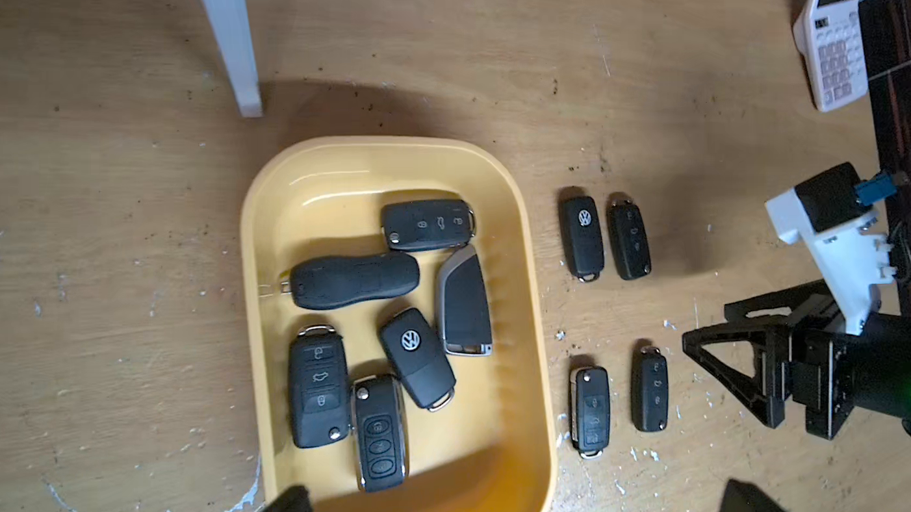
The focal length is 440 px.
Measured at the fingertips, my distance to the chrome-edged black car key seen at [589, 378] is 11 in.
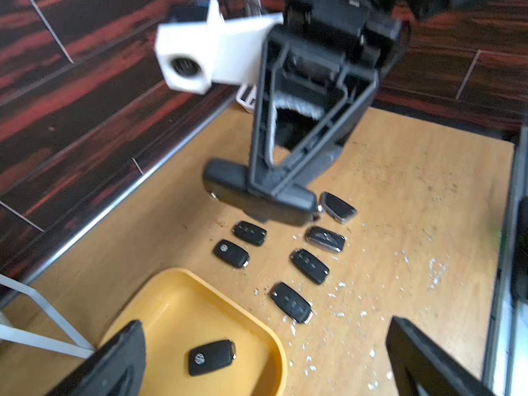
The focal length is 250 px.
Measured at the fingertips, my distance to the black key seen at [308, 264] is 14 in.
